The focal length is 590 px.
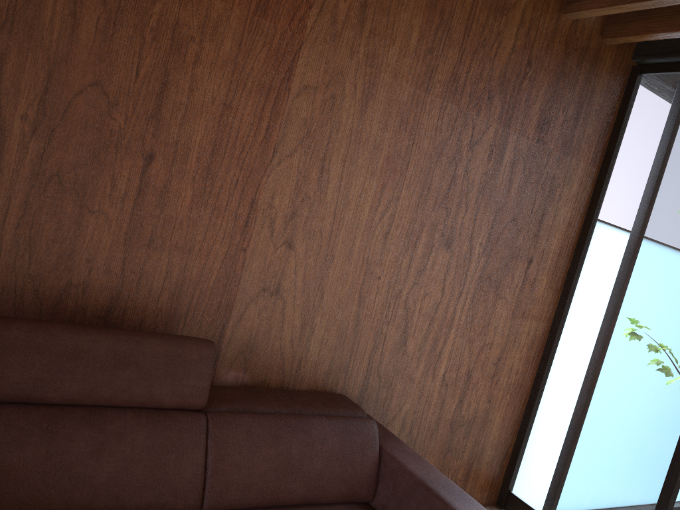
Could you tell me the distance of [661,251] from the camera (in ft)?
8.37

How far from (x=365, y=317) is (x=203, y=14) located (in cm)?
122

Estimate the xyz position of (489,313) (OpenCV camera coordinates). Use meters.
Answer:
(0.63, 0.25, 2.67)

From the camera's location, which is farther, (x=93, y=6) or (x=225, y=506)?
(x=225, y=506)

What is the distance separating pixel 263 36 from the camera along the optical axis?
1868 millimetres

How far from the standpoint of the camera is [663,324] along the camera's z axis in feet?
8.16

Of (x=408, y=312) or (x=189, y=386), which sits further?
(x=408, y=312)

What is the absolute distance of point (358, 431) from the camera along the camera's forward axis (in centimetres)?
204

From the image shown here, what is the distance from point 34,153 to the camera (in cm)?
161

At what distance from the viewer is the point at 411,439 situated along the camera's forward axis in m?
2.59

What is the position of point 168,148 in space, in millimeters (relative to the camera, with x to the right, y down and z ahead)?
(-551, -334, 1790)

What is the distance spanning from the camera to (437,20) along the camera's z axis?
86.3 inches

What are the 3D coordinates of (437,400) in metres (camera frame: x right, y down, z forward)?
(0.39, 0.63, 2.63)

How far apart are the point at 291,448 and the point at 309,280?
1.95 feet

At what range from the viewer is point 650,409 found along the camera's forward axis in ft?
8.10

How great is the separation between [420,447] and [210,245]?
54.1 inches

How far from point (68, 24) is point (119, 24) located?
132 mm

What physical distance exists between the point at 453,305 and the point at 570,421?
835 mm

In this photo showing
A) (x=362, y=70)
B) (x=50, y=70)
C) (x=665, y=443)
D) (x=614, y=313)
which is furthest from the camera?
(x=614, y=313)

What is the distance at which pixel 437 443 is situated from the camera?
106 inches

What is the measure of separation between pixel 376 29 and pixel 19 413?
162cm

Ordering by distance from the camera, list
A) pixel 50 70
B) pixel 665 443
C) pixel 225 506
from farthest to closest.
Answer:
pixel 665 443
pixel 225 506
pixel 50 70

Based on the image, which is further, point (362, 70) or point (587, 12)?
point (587, 12)
